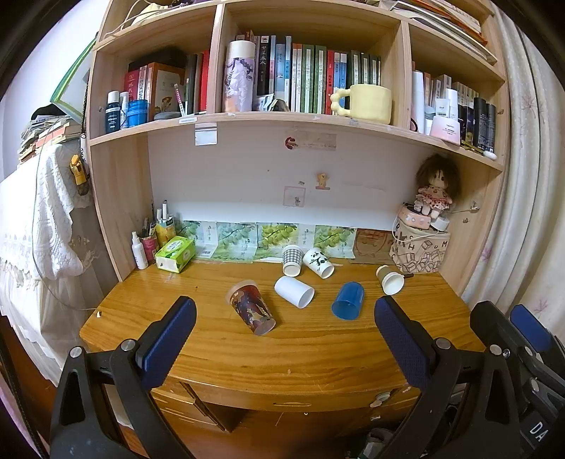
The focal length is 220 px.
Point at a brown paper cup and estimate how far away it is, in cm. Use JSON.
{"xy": [244, 297], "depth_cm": 46.4}
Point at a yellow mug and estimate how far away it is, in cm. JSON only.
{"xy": [369, 101], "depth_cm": 34.3}
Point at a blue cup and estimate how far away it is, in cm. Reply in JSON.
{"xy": [346, 306], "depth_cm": 48.7}
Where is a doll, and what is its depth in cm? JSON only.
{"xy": [438, 174], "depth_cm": 56.6}
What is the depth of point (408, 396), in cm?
36.8
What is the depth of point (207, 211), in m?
0.75
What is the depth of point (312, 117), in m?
0.35
